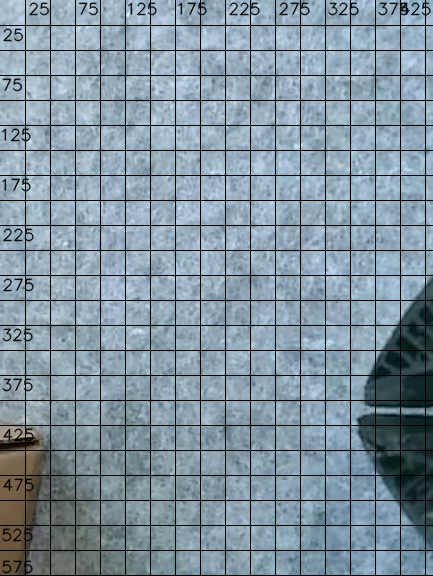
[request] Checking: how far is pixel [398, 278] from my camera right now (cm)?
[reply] 16.0 centimeters
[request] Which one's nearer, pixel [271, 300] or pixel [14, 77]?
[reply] pixel [271, 300]
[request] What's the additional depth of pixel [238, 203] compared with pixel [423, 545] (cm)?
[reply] 2.8 centimeters
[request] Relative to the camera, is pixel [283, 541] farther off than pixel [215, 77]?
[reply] no
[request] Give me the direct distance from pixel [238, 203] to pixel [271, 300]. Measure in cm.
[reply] 2.7 centimeters
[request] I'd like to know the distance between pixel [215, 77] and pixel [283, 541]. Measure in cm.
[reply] 12.2 centimeters
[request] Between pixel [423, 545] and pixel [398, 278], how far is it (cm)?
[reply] 6.3 centimeters
